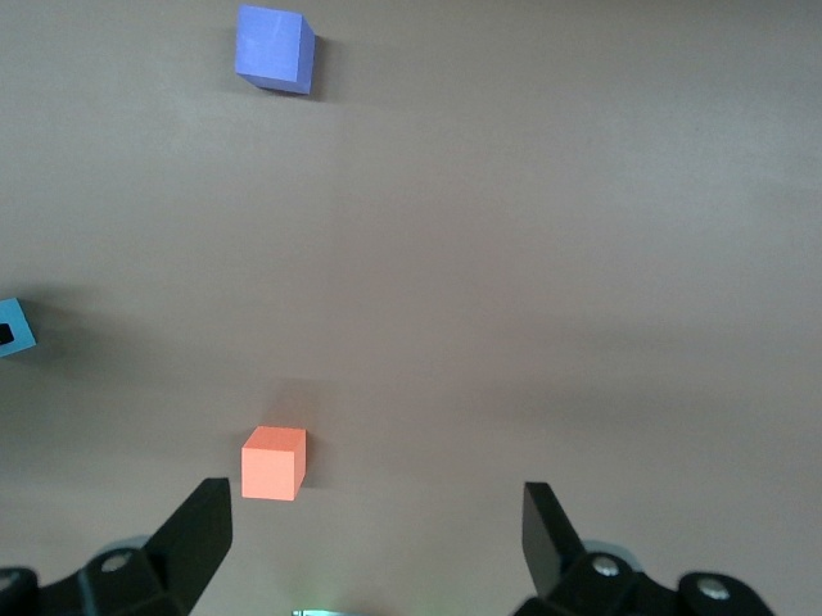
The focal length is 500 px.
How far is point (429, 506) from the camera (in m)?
0.639
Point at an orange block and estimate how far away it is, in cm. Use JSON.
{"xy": [272, 461], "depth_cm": 56.2}
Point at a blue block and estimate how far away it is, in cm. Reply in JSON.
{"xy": [14, 326], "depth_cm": 57.6}
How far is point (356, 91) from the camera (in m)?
0.530
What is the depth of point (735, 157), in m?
0.542
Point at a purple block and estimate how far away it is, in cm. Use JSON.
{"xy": [272, 46], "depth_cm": 46.4}
